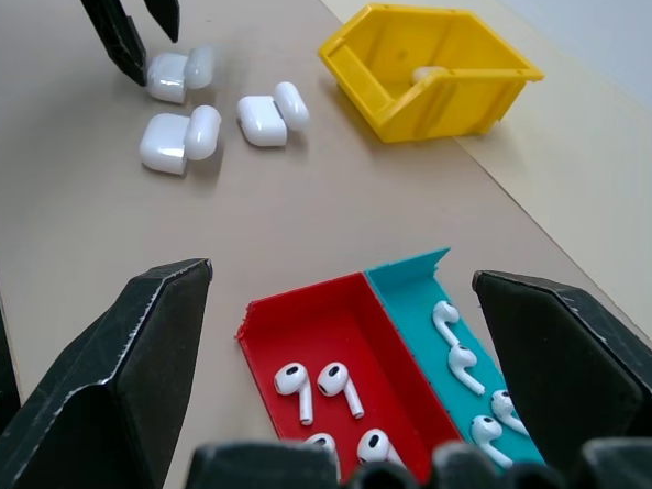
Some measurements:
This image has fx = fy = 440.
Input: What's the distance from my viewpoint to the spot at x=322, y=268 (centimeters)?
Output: 28.4 cm
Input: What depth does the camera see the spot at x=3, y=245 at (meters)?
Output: 0.233 m
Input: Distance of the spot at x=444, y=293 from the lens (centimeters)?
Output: 29.7 cm
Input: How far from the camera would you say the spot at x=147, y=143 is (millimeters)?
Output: 289 mm
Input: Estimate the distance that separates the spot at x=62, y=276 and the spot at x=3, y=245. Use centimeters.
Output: 3.8 cm
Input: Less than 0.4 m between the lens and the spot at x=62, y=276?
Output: yes
